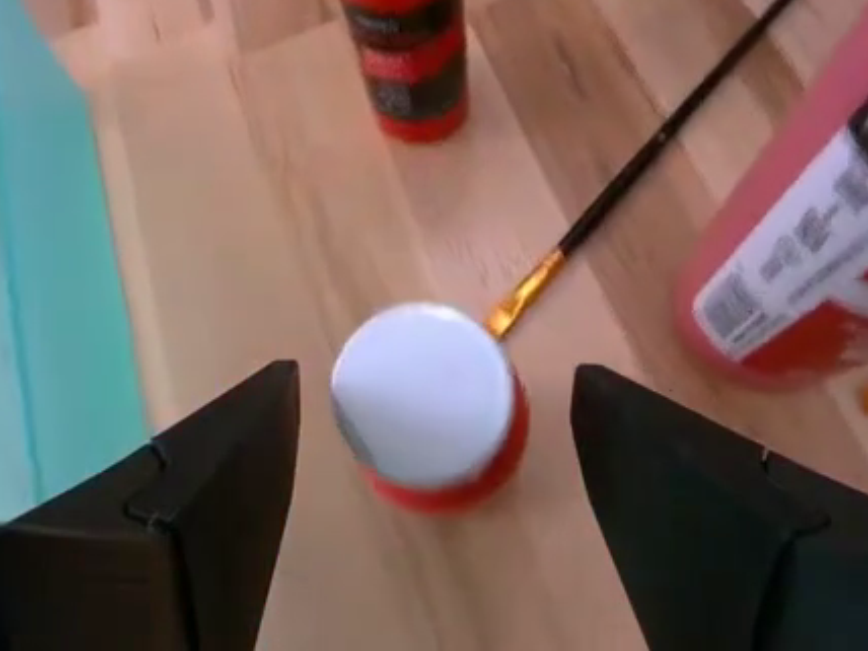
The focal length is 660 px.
how far sideways is the small red bottle from the tool tip
(in millimetres)

left by 3 millimetres

